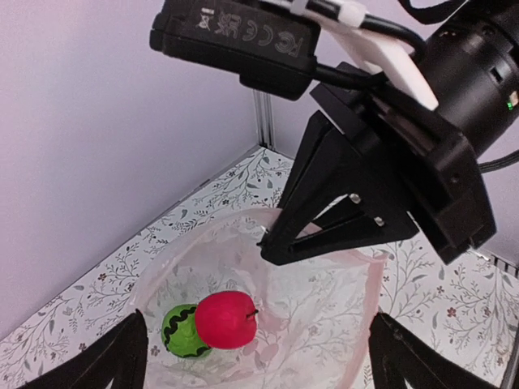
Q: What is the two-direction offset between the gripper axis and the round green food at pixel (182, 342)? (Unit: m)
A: left: 0.094, down: 0.216
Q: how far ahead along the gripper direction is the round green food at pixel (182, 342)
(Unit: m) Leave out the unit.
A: 0.131
